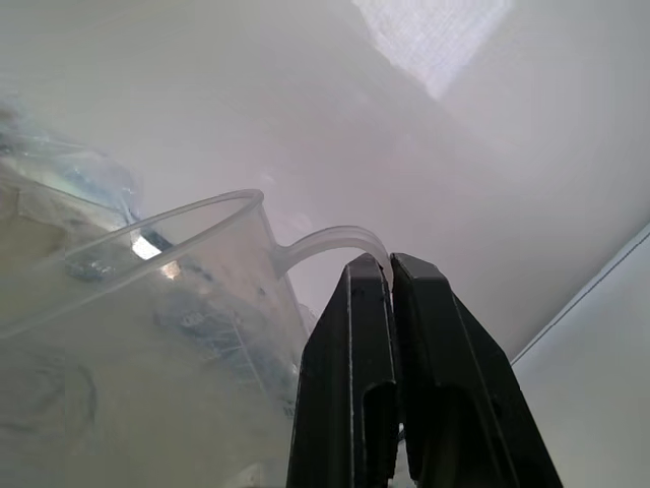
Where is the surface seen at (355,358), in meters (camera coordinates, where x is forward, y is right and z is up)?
(0.063, 0.005, -0.018)

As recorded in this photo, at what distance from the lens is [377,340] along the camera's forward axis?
0.066 meters

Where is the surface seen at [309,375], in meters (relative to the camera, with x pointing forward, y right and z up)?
(0.065, -0.002, -0.022)

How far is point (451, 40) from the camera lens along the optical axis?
505mm

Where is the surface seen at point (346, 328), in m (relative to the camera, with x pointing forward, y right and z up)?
(0.067, 0.004, -0.015)

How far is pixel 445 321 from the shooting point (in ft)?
0.224

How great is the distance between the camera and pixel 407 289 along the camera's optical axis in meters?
0.077

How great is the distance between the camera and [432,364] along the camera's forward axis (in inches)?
2.42

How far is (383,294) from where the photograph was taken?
7.6 centimetres

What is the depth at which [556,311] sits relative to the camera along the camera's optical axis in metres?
0.643

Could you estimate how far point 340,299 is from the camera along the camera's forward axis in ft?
0.247

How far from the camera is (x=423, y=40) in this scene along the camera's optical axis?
50.5 cm
